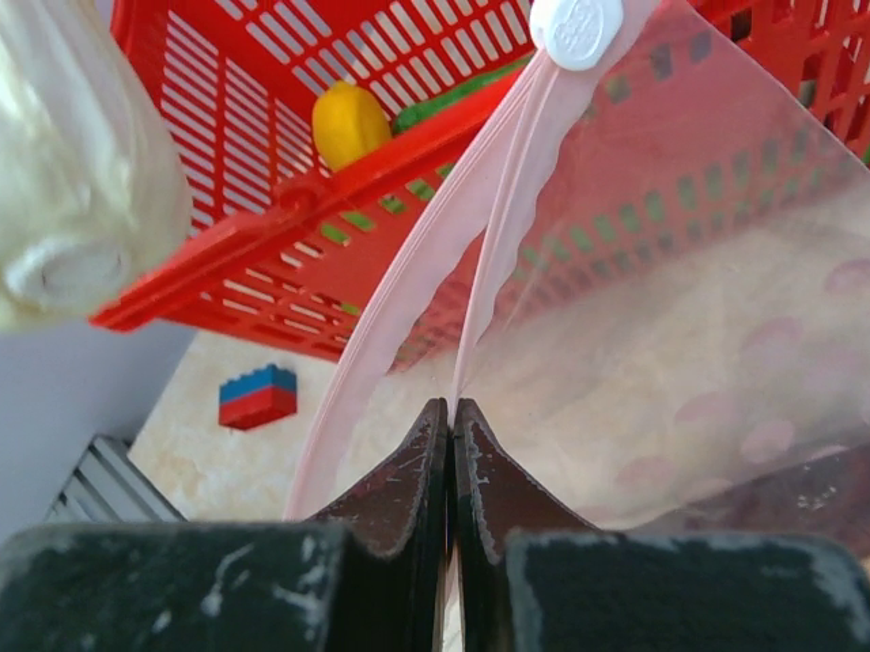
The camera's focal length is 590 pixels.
1. I'm trying to figure out if the small red-and-blue block at (258, 394) or the bag at (746, 359) is closer to the camera. Which?
the bag
2. What's the span of the small red-and-blue block at (258, 394) along its longest direction? A rough figure will do. Say it as you would aloud.
seven centimetres
3. Can the hand, opened 2.6 centimetres, get around the small red-and-blue block at (258, 394)? (yes/no)
no
4. Give me the direct distance from the small red-and-blue block at (258, 394) to the bag at (746, 359). A rough figure will do. Say it as you would aloud.
thirty-nine centimetres
